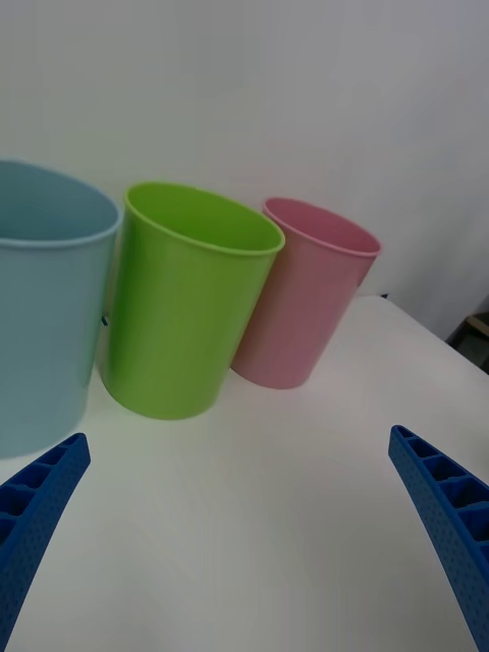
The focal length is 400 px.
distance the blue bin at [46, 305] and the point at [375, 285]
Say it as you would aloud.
eighty-two centimetres

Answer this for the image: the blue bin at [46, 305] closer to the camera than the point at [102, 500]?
yes

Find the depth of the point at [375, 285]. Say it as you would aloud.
ninety-six centimetres

